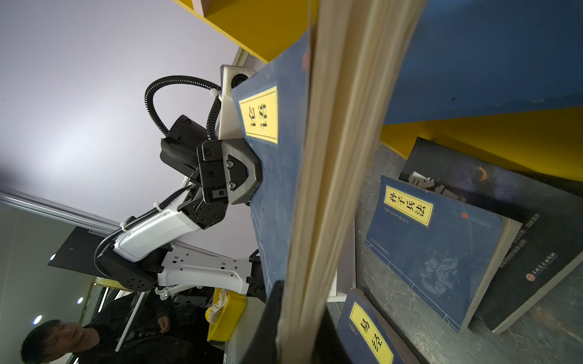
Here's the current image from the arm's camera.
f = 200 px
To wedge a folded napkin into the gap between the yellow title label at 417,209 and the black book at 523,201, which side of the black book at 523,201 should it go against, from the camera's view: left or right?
Left.
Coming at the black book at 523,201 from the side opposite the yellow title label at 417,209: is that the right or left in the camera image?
Right.
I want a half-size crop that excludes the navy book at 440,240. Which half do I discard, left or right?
Right.
